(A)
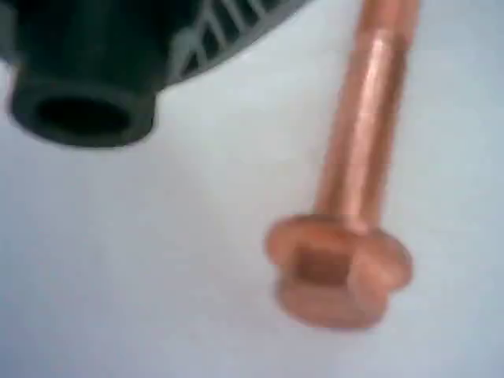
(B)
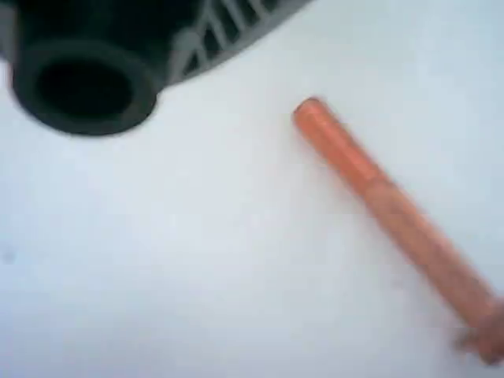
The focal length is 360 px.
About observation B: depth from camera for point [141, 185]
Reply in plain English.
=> Point [141, 185] sits about 21 centimetres away.
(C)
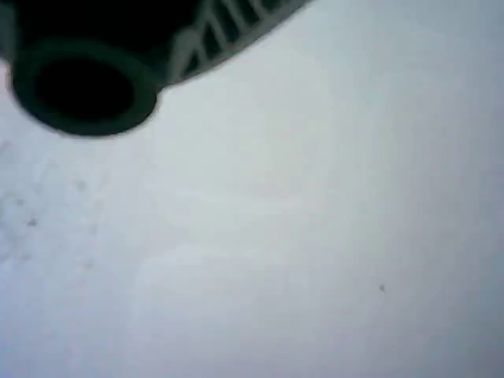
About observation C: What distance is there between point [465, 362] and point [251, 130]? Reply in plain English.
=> Somewhere around 24 centimetres.
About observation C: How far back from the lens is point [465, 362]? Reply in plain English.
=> I'd say 27 centimetres.
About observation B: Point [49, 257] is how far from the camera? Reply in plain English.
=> It's 23 centimetres away.
